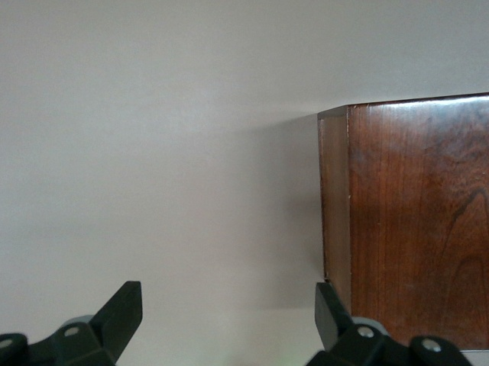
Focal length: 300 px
right shift needed to reach the box seen at (416, 221)? Return a boolean. Answer: True
Estimate how much forward motion is left before the fingertips draw level with the box seen at (416, 221). Tell me briefly. Answer: 21cm.
